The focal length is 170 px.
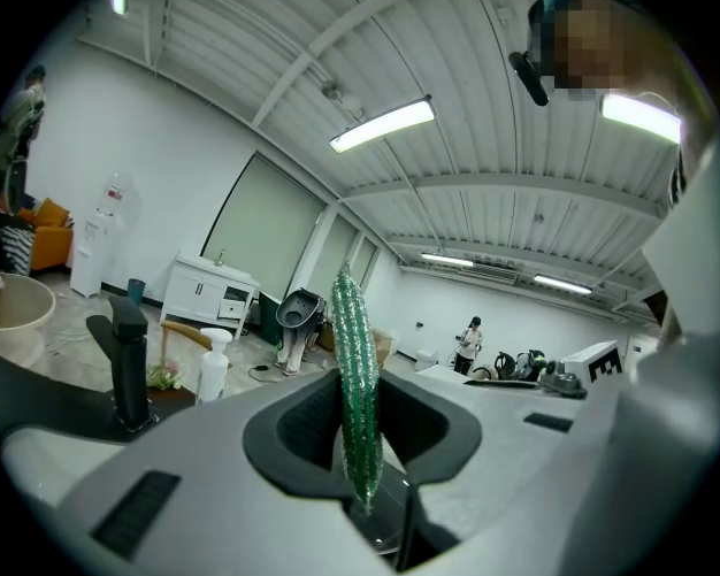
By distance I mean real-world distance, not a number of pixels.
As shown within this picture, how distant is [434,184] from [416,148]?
0.497m

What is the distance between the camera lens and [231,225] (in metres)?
2.075

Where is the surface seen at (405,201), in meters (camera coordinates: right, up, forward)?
(0.797, 1.510, 2.794)

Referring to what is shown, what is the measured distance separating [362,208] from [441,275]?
265.1cm

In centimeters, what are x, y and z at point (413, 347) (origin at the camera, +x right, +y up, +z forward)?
(147.4, -165.2, 453.2)

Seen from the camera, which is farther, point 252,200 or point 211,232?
point 252,200

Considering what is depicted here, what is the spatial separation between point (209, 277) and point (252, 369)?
1113 millimetres

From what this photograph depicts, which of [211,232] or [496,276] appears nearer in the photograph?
[211,232]

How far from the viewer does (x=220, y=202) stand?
1.831 m

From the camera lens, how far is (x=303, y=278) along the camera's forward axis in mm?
3078

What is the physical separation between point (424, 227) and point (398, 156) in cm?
172.7

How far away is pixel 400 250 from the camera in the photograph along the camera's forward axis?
4664 mm

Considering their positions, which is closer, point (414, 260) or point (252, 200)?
point (252, 200)

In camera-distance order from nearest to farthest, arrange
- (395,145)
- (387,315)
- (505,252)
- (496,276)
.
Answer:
(395,145)
(505,252)
(496,276)
(387,315)

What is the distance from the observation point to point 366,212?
3.569 metres

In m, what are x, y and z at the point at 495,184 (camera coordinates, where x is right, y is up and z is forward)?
(1.492, 1.137, 1.454)

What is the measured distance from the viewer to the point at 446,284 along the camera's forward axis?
14.566 ft

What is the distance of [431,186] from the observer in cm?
195.1

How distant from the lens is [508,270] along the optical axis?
3143mm

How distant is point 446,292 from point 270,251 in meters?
4.259

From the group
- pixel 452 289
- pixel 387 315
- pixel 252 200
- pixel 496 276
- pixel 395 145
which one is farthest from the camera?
pixel 387 315

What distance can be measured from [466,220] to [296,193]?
9.688ft

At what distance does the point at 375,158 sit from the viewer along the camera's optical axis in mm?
2056
